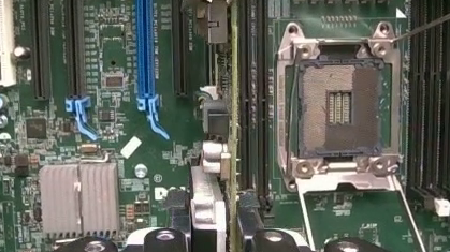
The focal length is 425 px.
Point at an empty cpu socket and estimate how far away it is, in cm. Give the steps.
Position in the image: (341, 98)
Opposite edges: (337, 39), (339, 182)
Size in pixels = √((339 - 337)² + (182 - 39)²) = 143 px
True size ≈ 8.5 cm
Distance = focal length · true size / size in pixels = 425 · 8.5 / 143 = 25.3 cm
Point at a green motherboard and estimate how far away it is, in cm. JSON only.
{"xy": [101, 135], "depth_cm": 25.3}
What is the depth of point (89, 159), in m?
0.252
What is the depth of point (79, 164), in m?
0.249
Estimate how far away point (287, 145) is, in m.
0.254
